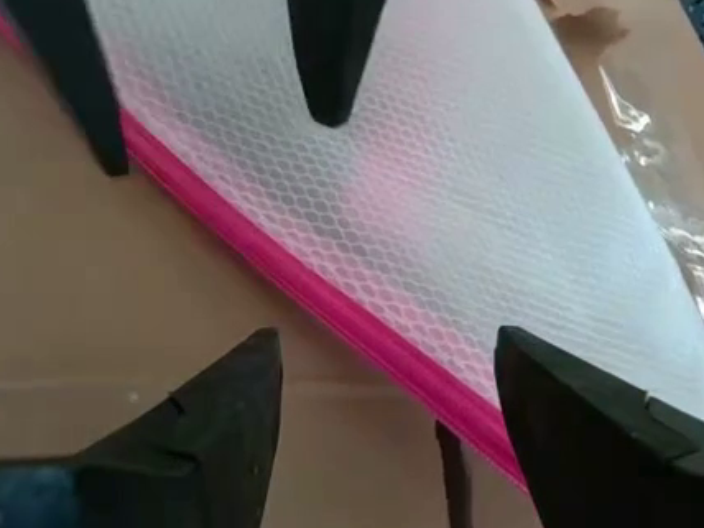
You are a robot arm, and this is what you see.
Which one is more distant from the lens: pixel (x=244, y=32) or pixel (x=217, y=400)?
A) pixel (x=217, y=400)
B) pixel (x=244, y=32)
-> B) pixel (x=244, y=32)
depth check: pixel (x=555, y=415) vs pixel (x=9, y=382), which is farther
A) pixel (x=9, y=382)
B) pixel (x=555, y=415)
-> A) pixel (x=9, y=382)
What's the distance from my viewpoint to pixel (x=305, y=331)?
A) 1.4 inches
B) 0.6 inches
C) 3.1 inches
D) 6.6 inches
-> D) 6.6 inches
How far is pixel (x=586, y=507) from where the picture was taken?
A) 3.0 inches
B) 1.5 inches
-> A) 3.0 inches
Estimate the real-world distance between pixel (x=147, y=64) and pixel (x=9, y=382).
A) 8.1 inches
B) 16.7 inches
C) 34.5 inches
D) 3.9 inches
-> D) 3.9 inches
Quick one: depth of pixel (x=147, y=64)?
A) 4.4 inches
B) 6.4 inches
-> B) 6.4 inches
